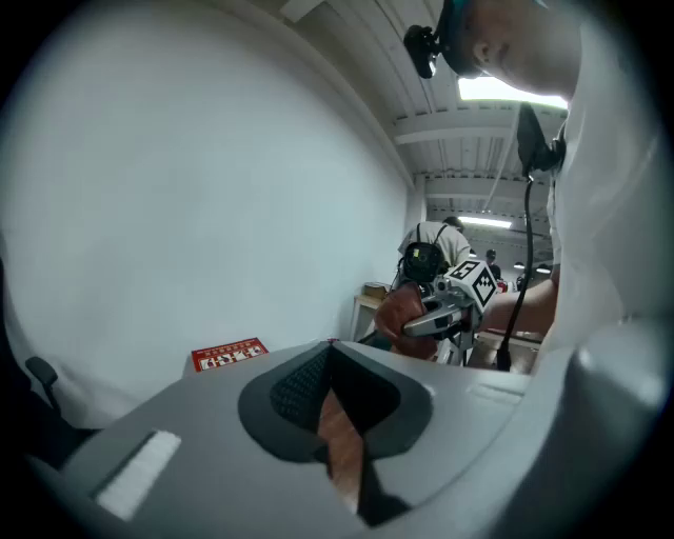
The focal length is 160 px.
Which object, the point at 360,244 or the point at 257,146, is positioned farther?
the point at 360,244

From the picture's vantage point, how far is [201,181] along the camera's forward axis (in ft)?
1.564

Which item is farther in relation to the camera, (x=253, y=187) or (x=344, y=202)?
(x=344, y=202)

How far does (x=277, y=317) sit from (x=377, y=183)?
1.578m

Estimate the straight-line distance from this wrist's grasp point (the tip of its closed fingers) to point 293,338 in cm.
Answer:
98.1

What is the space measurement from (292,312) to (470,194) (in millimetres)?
3286

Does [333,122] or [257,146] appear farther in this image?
[333,122]

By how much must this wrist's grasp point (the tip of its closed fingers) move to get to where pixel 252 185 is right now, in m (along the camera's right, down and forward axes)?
(-0.415, -0.448, 0.536)

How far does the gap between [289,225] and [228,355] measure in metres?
0.710

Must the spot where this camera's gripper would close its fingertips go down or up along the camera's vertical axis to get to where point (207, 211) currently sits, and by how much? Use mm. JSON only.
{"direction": "up", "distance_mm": 293}

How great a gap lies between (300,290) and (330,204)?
0.614m

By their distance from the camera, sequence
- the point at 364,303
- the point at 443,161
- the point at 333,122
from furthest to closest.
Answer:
the point at 443,161
the point at 364,303
the point at 333,122

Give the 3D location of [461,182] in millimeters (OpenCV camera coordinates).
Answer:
(2226, -1567, 2233)

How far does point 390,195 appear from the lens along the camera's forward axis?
1831mm

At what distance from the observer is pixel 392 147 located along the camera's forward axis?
153.4cm

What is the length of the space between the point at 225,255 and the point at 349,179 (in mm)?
1044

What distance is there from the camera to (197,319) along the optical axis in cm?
52.6

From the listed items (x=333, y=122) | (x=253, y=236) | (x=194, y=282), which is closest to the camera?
(x=194, y=282)

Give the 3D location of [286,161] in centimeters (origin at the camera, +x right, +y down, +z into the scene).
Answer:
(-28.3, -59.2, 75.2)

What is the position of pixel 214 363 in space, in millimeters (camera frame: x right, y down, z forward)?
(-510, 390, 496)

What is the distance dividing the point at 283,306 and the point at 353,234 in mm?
809

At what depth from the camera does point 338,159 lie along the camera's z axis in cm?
105.4

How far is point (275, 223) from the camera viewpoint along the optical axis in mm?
774

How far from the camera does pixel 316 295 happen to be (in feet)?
3.515

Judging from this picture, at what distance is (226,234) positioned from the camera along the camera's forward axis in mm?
602

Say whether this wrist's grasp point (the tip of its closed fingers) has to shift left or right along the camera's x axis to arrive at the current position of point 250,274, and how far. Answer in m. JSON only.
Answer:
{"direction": "left", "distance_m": 0.433}

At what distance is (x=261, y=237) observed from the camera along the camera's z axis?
28.72 inches
